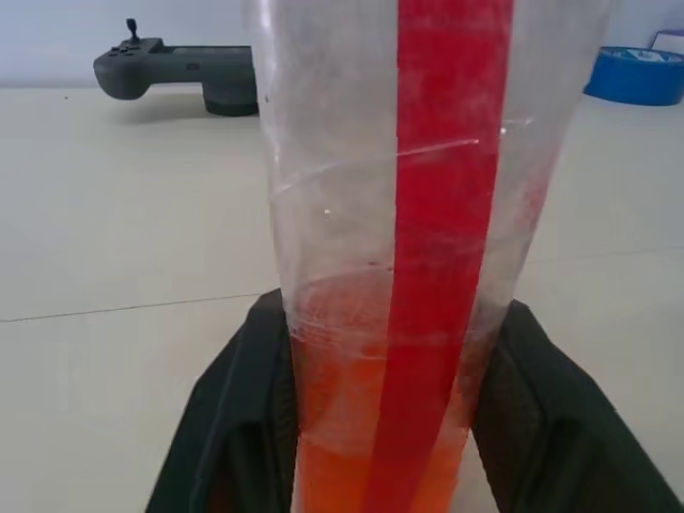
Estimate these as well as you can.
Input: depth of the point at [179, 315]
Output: It's about 7.0 inches away.
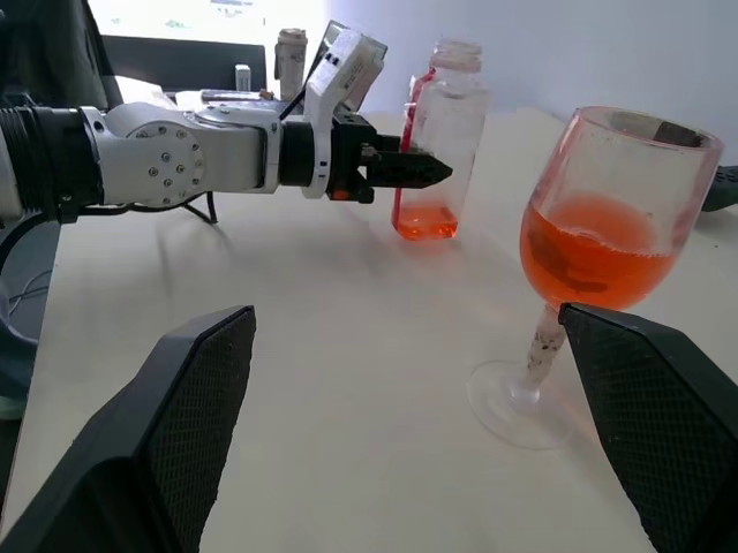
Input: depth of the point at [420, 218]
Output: It's about 15.8 inches away.
